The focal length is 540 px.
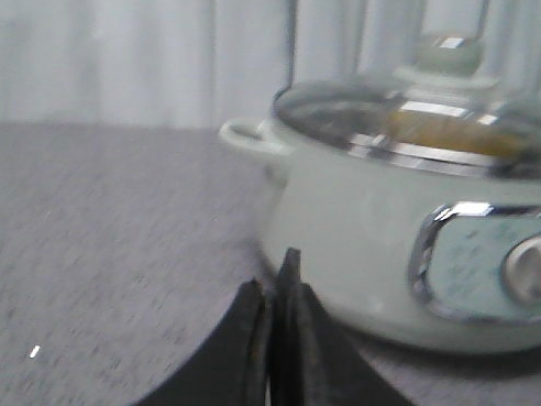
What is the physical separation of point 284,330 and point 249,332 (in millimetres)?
17

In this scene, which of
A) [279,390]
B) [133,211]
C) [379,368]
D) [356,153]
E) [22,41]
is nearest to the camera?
[279,390]

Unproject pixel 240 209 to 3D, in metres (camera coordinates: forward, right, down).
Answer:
(0.535, -0.030, 0.007)

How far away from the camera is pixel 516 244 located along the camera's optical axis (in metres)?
0.282

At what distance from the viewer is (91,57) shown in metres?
0.744

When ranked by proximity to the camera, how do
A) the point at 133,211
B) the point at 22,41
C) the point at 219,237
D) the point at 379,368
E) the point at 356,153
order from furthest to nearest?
the point at 22,41, the point at 133,211, the point at 219,237, the point at 379,368, the point at 356,153

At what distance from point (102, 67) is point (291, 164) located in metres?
0.512

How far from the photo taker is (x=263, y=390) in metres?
0.090

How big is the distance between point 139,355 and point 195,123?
1.708 feet

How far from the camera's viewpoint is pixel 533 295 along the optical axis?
0.289 meters

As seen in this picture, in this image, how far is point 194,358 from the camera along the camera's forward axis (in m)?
0.087

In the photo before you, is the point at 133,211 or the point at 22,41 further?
the point at 22,41

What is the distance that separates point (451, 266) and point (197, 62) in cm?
56.7

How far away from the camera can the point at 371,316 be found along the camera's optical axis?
320mm

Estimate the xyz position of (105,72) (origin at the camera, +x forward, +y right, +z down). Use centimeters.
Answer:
(75.5, -23.0, -18.2)

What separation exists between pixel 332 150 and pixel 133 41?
530 mm

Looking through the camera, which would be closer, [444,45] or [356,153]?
[356,153]

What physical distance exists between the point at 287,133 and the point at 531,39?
0.683 m

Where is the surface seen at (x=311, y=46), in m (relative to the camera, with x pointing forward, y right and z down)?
(0.777, 0.060, -0.225)

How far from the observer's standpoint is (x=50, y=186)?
556 mm

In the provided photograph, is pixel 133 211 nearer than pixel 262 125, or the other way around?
pixel 262 125

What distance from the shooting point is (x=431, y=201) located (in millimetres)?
285

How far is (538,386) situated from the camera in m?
0.323
